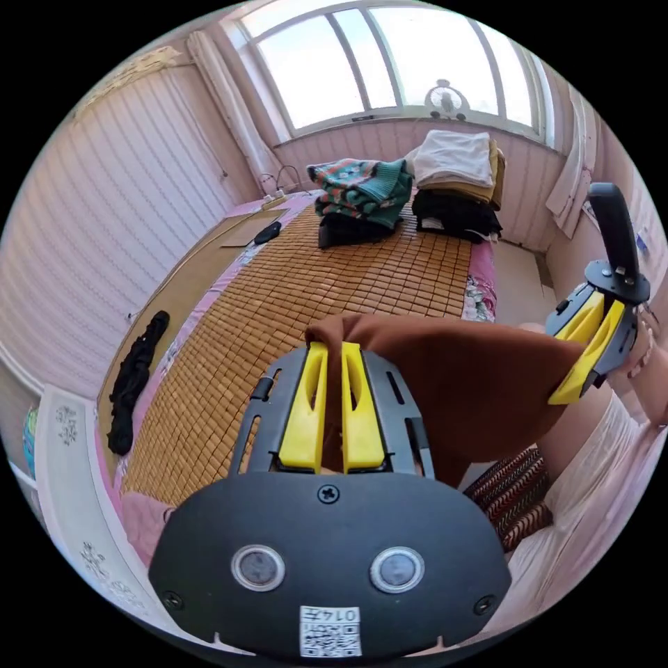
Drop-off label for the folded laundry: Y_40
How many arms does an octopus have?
Eight arms
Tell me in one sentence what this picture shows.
Two yellow-fingered grippers are holding a brown piece of cloth over a bed with folded clothes on it.
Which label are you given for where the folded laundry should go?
Y_40
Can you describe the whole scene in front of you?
I see a bedroom with pale pink striped walls and a bright window, and a bed covered by a brown tiled mat with stacks of folded clothes at the far end. In the foreground, a gripper with yellow fingers holds a piece of brown fabric, and a similar gripper on the right holds its other side. A person's arm and leg are partly visible on the right.
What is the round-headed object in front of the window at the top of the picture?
It looks like a small electric fan.
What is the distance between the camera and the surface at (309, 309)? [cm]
~53.3 cm.
